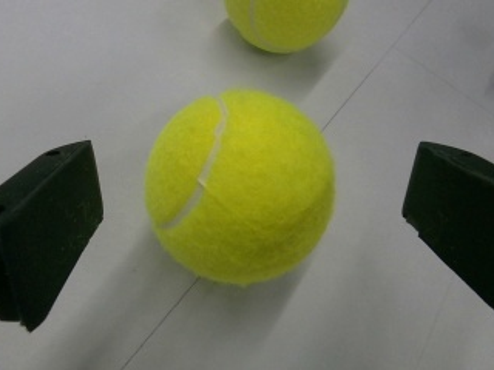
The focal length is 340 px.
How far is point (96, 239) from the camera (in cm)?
13.6
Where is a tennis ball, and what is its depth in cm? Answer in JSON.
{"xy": [240, 174], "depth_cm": 8.8}
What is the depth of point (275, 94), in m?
0.187
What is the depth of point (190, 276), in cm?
13.6
